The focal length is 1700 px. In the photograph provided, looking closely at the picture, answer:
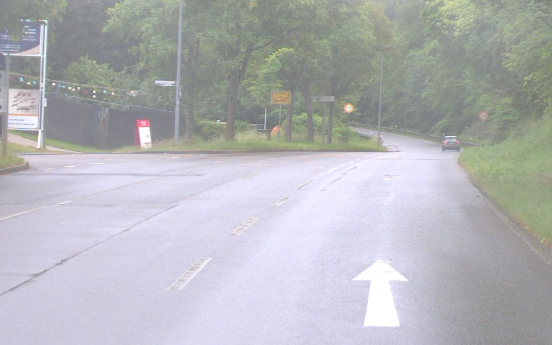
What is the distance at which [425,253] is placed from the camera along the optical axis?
1762 cm

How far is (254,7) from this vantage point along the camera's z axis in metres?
72.0

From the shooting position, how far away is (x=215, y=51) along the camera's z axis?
72.4 meters

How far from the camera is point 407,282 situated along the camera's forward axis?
48.1 ft

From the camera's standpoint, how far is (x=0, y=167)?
118 feet

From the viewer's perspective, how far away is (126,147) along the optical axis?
75.0 metres

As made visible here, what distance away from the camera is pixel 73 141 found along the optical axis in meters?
70.1

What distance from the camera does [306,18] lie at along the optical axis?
7701cm

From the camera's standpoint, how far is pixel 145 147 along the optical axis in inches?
2543

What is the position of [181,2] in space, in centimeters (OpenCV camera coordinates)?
(-376, -675, 6807)
